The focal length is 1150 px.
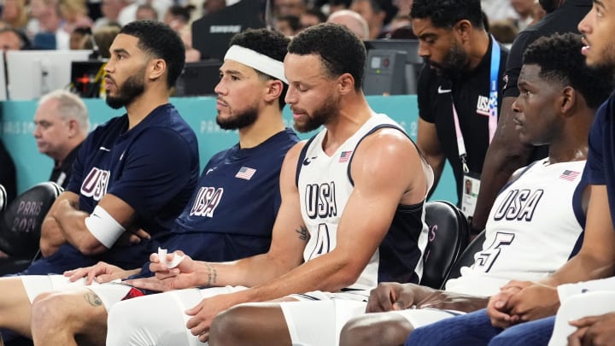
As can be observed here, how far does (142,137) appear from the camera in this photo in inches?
219

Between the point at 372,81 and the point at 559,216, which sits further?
the point at 372,81

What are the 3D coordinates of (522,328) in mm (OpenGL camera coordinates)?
(598, -433, -3205)

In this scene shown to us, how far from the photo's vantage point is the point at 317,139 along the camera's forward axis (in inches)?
188

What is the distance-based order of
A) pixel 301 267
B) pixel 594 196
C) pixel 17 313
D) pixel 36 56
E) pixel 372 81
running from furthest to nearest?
pixel 36 56, pixel 372 81, pixel 17 313, pixel 301 267, pixel 594 196

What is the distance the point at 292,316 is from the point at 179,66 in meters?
2.26

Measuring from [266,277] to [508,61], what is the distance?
4.69ft

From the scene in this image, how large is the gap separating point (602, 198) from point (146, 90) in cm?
281

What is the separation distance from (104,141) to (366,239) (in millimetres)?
2066

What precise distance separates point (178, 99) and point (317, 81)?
311 cm

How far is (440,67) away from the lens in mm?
5488

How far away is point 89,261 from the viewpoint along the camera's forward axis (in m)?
5.63

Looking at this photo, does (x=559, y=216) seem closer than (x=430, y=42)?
Yes

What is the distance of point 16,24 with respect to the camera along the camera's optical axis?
1452 centimetres

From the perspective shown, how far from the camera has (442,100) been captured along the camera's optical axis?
5.84m

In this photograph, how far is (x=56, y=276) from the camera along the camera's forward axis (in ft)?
17.5

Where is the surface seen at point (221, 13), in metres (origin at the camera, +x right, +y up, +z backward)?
(-0.61, 1.13, -8.12)

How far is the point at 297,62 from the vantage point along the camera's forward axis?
4.68 meters

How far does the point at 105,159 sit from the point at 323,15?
5558mm

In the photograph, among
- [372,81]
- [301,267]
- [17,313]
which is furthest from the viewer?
[372,81]

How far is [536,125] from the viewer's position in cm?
421

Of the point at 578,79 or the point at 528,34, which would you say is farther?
the point at 528,34

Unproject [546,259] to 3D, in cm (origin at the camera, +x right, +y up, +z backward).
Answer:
(82, -29, -393)
